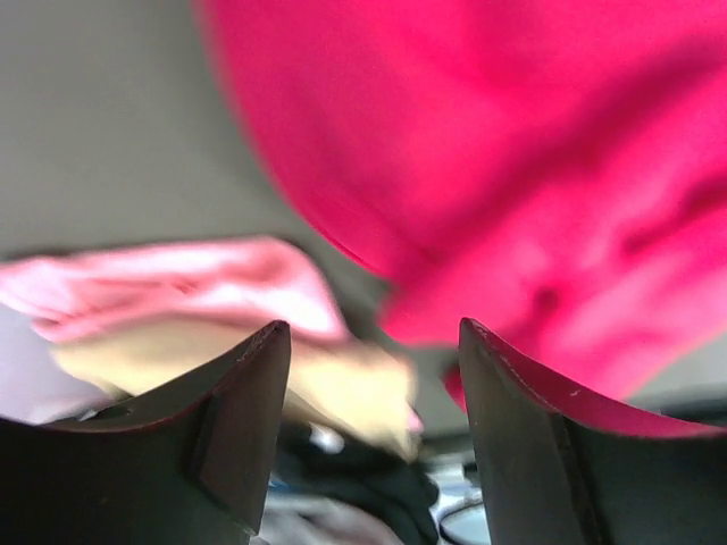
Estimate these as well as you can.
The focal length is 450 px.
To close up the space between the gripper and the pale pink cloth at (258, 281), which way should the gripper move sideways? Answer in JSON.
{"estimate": "left"}

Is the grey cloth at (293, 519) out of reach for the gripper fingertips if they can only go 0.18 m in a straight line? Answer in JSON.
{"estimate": false}

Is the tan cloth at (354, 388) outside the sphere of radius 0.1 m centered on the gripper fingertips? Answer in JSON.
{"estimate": false}

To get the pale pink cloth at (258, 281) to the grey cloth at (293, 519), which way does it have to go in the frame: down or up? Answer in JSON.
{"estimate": "down"}

